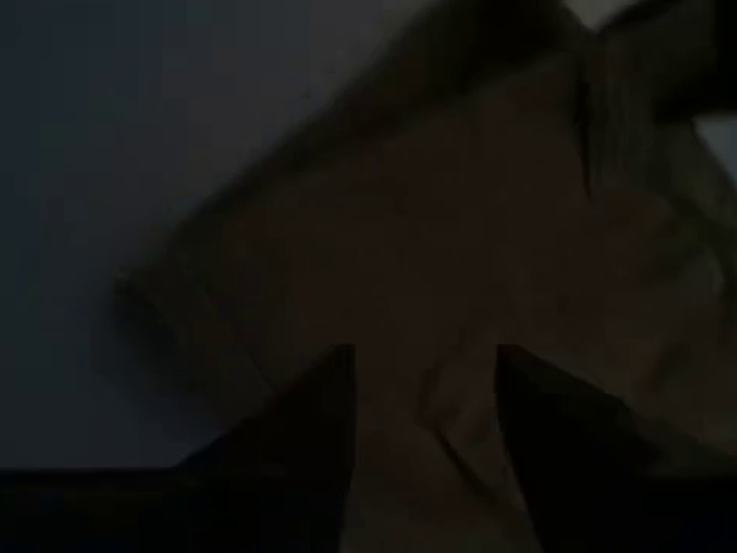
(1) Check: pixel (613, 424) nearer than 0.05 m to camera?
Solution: No
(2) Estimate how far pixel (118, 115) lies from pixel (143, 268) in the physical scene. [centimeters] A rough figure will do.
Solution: 5 cm
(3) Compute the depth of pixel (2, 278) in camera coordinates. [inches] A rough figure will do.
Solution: 6 in
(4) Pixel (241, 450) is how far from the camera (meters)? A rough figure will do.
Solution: 0.06 m
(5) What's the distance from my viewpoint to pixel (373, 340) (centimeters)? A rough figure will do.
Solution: 19 cm
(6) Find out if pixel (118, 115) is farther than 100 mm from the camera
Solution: Yes
